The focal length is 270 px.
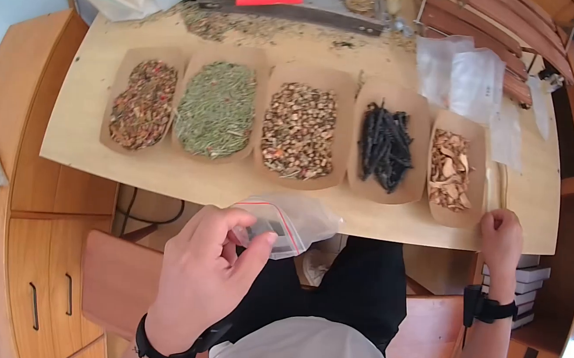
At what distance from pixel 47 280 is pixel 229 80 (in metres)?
0.858

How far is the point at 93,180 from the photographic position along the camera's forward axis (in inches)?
31.95

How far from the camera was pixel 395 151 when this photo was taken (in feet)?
1.196

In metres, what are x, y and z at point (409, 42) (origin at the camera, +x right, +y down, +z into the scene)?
(0.225, -0.240, 0.404)

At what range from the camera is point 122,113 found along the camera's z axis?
334 mm

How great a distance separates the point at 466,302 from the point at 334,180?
31.4cm

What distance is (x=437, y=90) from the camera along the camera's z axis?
0.378 metres

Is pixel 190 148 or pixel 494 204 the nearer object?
pixel 190 148

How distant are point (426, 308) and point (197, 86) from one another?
759mm

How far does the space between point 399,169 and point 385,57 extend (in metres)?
0.190

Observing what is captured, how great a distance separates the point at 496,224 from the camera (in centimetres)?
34.4

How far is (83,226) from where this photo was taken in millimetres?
786

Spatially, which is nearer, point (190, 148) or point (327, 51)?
point (190, 148)

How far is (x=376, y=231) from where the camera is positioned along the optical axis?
360mm

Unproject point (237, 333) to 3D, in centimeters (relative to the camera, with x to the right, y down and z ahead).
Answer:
(-8.2, 27.4, 41.7)

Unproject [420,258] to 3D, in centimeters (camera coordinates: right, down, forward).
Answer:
(67.2, 40.1, 119.9)

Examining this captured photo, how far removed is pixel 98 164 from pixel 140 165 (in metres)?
0.083

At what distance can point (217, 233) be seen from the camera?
20.3cm

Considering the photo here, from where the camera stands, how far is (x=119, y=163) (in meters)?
0.346

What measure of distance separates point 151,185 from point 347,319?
0.421 m
